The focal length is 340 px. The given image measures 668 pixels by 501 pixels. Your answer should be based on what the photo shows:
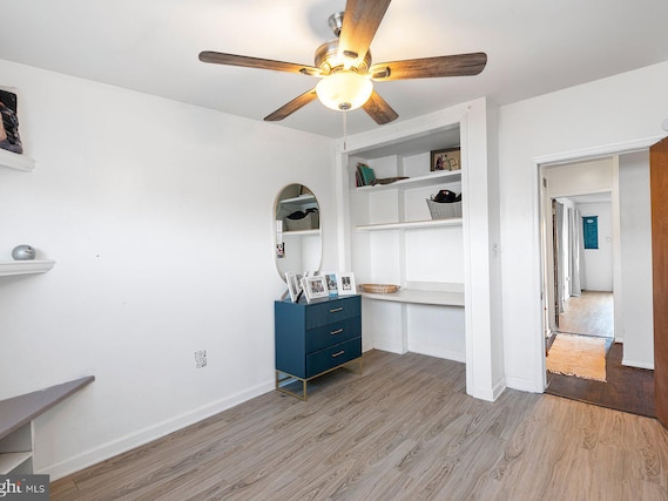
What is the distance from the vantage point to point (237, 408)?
282 centimetres

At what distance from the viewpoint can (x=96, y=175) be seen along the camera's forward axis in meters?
2.24

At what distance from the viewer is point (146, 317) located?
242cm

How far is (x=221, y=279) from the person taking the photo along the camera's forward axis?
2814 mm

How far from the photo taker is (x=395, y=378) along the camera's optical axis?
3.29m

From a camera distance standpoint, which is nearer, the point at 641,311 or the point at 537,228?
the point at 537,228

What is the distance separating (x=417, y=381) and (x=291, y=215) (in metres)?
1.97

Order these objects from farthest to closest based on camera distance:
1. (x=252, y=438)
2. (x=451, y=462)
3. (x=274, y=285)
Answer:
(x=274, y=285) → (x=252, y=438) → (x=451, y=462)

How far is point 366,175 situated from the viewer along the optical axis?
3928 mm

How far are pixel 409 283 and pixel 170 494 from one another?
117 inches

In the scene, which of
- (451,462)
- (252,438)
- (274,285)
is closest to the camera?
(451,462)

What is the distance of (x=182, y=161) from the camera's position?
8.55 ft

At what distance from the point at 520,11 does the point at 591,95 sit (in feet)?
4.30

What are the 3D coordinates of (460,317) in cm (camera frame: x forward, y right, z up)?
(368, 137, -72)

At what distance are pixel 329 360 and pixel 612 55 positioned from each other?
2995mm

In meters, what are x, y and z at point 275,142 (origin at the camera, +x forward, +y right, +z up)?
(3.20, -0.54, 1.00)

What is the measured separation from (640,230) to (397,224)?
2.43 metres

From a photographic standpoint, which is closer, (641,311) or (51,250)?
(51,250)

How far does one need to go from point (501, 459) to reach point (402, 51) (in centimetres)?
247

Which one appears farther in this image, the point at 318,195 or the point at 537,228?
the point at 318,195

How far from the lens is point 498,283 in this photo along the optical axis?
2.89 m

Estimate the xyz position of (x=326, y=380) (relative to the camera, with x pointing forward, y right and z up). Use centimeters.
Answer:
(328, -6, -124)

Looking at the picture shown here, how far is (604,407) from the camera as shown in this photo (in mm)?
2532
